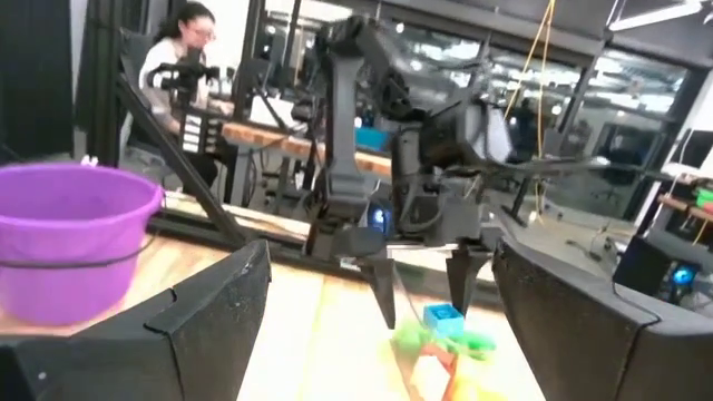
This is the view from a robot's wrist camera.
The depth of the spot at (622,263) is 9.8 ft.
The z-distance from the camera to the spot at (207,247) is 1.9 ft.
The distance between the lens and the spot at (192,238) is 1.9 ft.
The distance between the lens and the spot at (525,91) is 13.8 ft.
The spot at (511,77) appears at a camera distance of 13.6 ft.
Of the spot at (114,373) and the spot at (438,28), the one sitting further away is the spot at (438,28).
